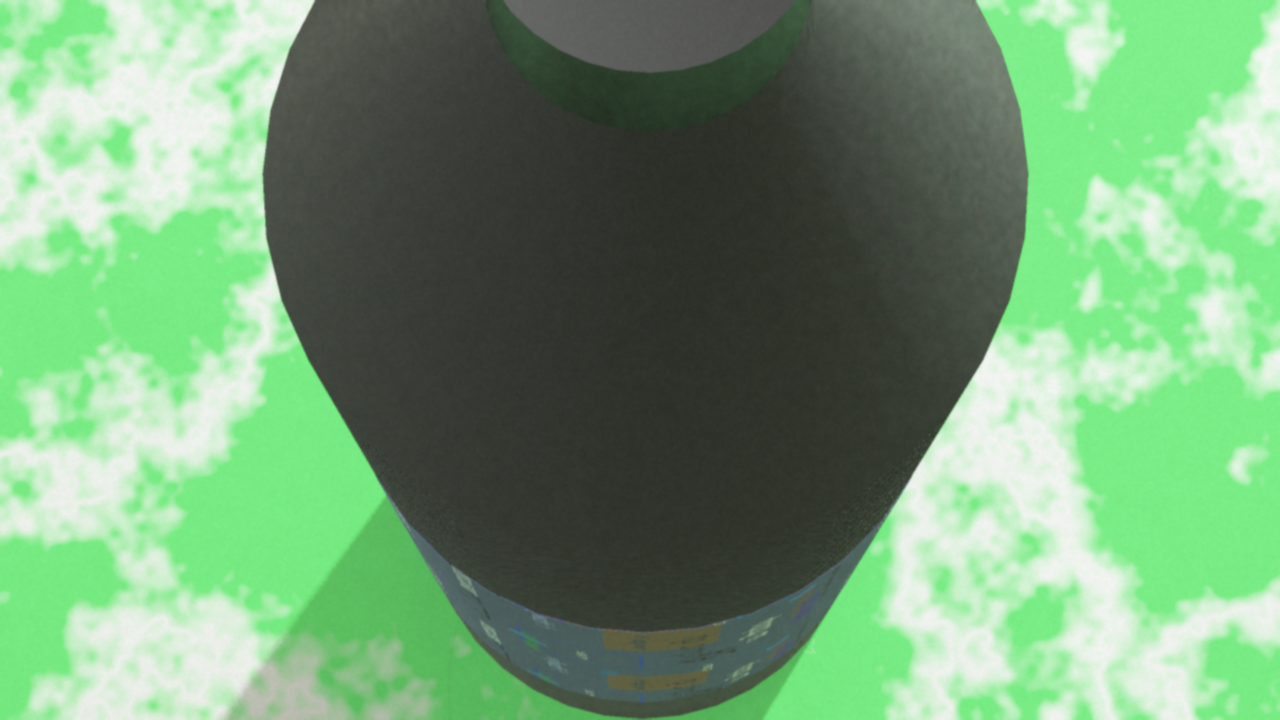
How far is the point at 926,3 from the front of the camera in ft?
0.891

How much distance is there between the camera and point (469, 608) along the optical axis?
41.2 cm

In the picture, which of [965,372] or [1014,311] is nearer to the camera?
[965,372]

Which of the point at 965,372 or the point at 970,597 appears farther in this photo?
the point at 970,597

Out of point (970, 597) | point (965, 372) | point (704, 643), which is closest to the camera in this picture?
point (965, 372)

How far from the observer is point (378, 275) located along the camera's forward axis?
0.871 ft

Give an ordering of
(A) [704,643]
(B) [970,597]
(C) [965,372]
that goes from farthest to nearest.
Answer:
(B) [970,597]
(A) [704,643]
(C) [965,372]

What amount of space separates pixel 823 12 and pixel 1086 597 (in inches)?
11.57

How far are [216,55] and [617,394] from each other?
0.983 ft

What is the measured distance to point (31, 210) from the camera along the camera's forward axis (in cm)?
52.9

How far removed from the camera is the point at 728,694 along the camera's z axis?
0.491 meters

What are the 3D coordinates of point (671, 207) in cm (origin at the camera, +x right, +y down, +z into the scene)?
(0.3, -1.4, 23.8)

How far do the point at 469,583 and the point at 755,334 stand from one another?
12.2 cm

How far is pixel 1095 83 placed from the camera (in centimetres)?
53.6

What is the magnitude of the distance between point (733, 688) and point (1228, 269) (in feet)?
0.462

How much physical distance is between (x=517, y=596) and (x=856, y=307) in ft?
0.332

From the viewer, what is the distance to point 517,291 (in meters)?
0.251

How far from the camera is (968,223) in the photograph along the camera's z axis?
27.3cm

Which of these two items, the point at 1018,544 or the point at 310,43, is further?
the point at 1018,544

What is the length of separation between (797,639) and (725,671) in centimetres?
2.5

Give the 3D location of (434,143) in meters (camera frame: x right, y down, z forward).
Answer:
(-0.020, -0.021, 0.248)

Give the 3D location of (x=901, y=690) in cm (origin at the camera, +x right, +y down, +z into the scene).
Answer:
(5.3, 6.7, 50.8)

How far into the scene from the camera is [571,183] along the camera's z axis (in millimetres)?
237
